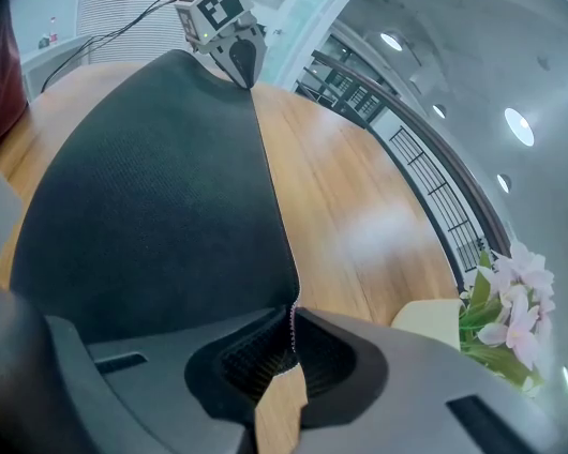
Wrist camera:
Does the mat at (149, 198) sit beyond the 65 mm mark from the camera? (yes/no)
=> Yes.
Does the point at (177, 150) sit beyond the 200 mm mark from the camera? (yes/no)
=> No.
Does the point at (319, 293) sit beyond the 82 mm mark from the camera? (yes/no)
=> Yes.
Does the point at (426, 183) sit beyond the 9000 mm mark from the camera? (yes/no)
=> No.
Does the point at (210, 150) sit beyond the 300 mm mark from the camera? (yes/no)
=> No.
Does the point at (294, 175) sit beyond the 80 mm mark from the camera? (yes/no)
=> Yes.
